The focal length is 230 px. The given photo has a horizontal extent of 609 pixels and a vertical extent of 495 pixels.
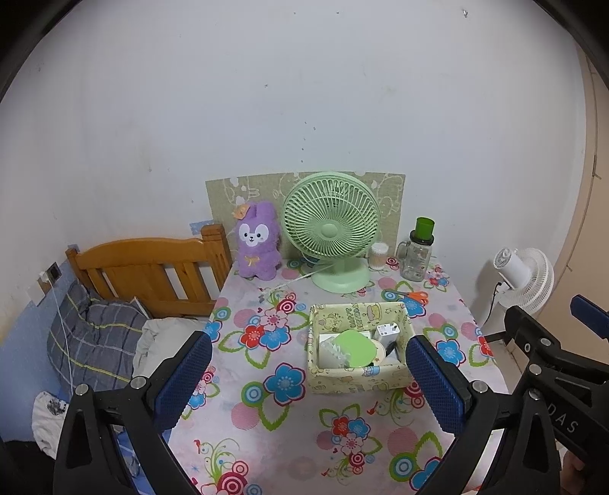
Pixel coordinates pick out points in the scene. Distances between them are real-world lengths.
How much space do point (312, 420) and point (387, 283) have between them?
439mm

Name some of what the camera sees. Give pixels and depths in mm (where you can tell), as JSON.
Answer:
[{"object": "purple plush rabbit", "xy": [256, 245], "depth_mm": 645}, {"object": "cotton-swab jar", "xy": [378, 256], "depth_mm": 682}, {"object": "white charger plug", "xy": [388, 331], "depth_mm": 443}, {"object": "wooden bed headboard", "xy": [152, 266], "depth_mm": 772}, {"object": "pale yellow patterned box", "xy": [357, 377], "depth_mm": 345}, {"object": "white floor fan", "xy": [524, 278]}]

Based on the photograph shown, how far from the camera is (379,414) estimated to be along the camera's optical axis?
13.94 inches

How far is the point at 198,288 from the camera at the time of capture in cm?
83.0

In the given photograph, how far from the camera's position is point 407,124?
52.5 centimetres

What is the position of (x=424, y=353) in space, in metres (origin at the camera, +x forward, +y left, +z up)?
(0.089, -0.052, -0.038)

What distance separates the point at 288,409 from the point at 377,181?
623 millimetres

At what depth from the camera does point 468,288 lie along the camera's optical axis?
872mm

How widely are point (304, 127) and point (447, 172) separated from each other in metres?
0.457

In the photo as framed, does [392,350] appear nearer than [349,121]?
Yes

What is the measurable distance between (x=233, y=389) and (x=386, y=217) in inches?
25.07

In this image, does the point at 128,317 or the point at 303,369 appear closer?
the point at 303,369

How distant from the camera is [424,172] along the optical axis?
1.986 ft

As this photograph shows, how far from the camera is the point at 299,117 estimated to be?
530 mm

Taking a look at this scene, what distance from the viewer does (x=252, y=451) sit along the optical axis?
1.002 ft

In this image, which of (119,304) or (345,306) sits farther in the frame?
(119,304)

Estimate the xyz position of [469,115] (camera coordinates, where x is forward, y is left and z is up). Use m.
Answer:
(0.475, -0.499, 0.464)

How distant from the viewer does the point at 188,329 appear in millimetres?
611
